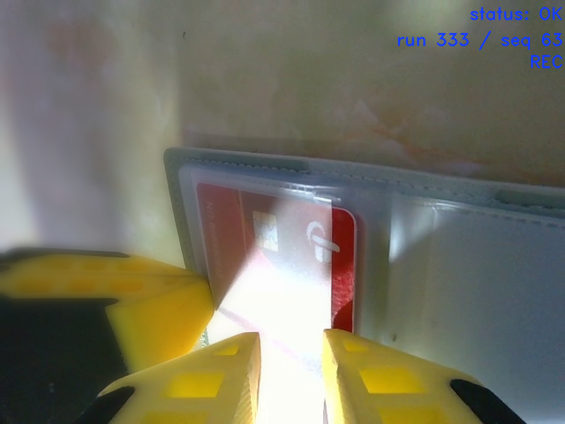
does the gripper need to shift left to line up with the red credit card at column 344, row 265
No
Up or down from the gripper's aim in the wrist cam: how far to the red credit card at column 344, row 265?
To bring the jaws onto the red credit card at column 344, row 265 vertically in the wrist view, the gripper should travel 1.0 inches up.
